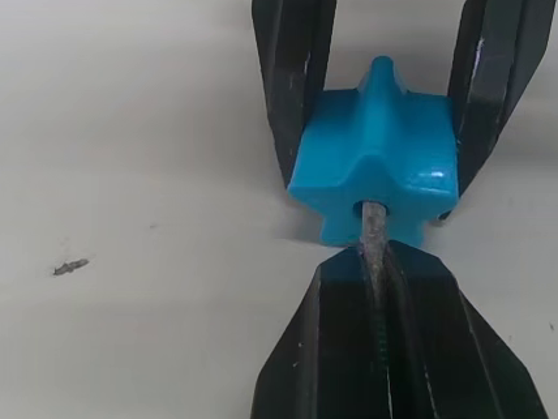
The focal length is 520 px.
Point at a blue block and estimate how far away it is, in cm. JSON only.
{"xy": [378, 157], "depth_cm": 9.9}
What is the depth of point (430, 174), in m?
0.104
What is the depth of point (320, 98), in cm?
12.1
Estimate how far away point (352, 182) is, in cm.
10.3
